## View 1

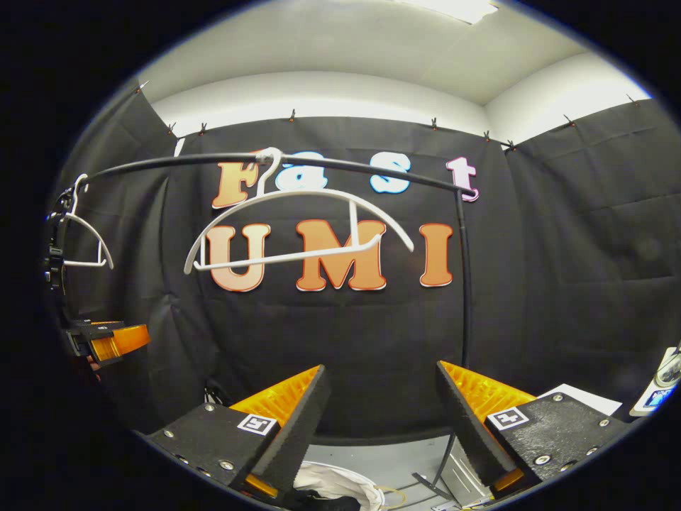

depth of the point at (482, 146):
103.0 cm
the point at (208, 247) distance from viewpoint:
100.5 cm
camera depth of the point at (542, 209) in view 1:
84.5 cm
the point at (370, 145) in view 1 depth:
101.2 cm
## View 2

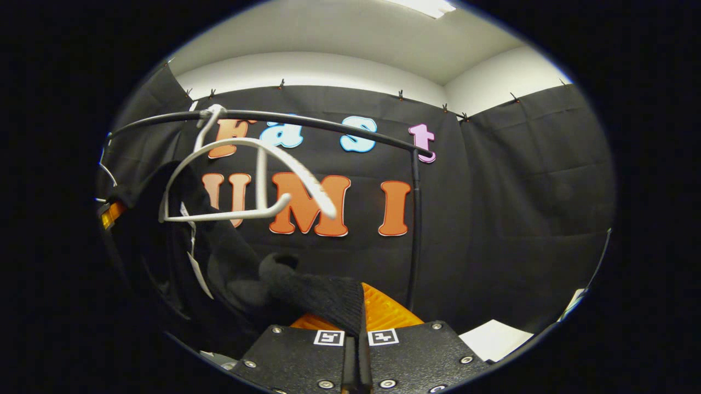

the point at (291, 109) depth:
84.9 cm
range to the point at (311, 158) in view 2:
86.5 cm
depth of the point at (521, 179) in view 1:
96.6 cm
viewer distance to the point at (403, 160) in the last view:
92.9 cm
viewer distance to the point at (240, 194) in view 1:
99.3 cm
